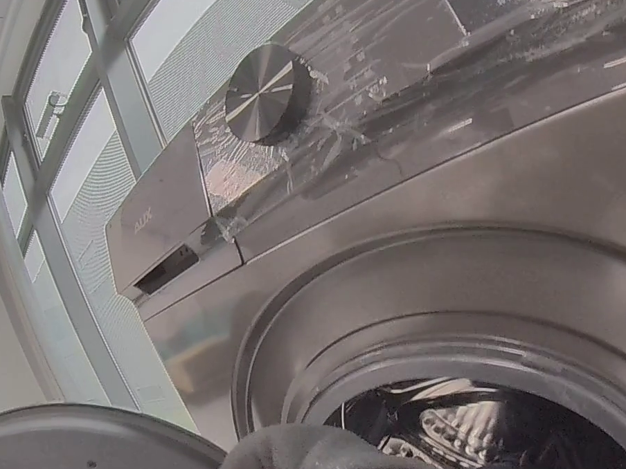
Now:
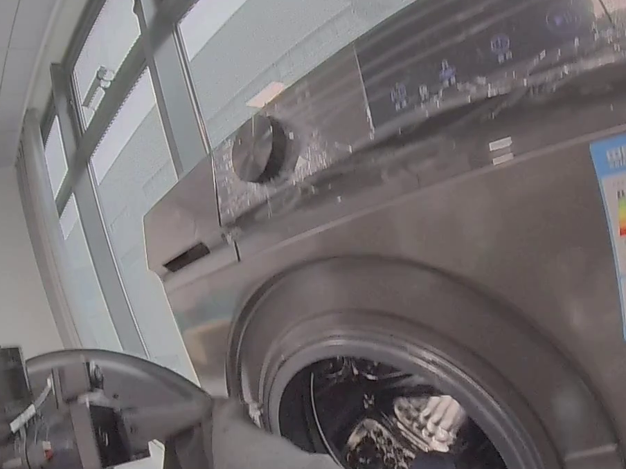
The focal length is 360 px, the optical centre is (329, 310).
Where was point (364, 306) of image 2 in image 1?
[448, 305]
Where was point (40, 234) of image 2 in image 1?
[6, 278]
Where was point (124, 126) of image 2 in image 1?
[83, 155]
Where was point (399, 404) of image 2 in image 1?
[426, 417]
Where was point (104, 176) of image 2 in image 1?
[67, 211]
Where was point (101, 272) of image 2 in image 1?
[72, 310]
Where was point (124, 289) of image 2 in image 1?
[98, 326]
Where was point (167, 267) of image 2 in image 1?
[140, 287]
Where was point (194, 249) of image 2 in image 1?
[175, 258]
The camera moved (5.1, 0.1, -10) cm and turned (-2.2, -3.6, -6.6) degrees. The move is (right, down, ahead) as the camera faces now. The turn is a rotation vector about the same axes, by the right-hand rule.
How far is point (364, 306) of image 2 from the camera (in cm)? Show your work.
Same point in image 1: (448, 305)
Lens distortion: small
With the camera's turn undone = (448, 305) rotated by (2.2, 3.6, 6.6) degrees = (474, 306)
Shift in x = 474 - 364 = 110 px
Pixels from centre = 474 - 329 = 145 px
Depth = (focal length * move right - pixels from centre * move ahead) / shift = (360 * 5.1 - 145 * (-10)) / 110 = (1836 - (-1450)) / 110 = 3286 / 110 = 29.9 cm
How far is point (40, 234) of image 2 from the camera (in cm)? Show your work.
Same point in image 1: (6, 278)
Lens distortion: too large to triangulate
Depth by eye ≈ 283.1 cm
